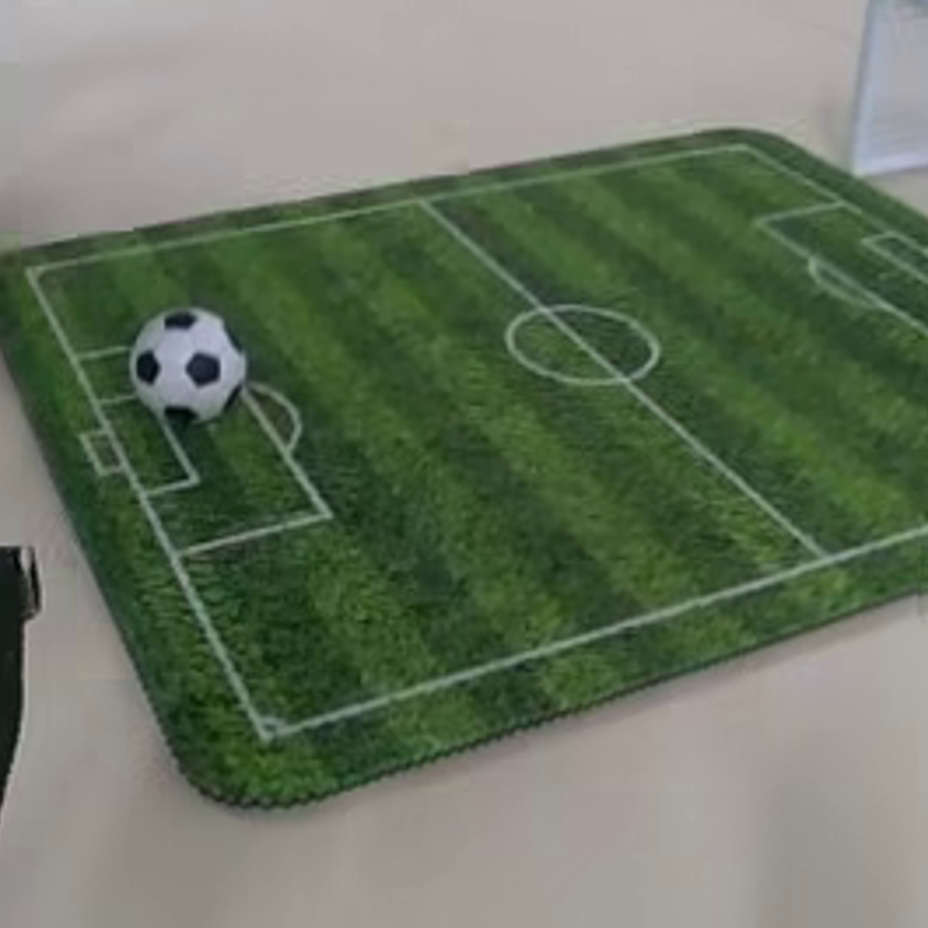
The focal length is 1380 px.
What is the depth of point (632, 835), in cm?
19.2
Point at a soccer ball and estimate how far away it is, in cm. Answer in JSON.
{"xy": [183, 362], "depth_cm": 27.5}
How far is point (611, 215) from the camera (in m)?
0.362
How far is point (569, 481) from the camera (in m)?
0.261
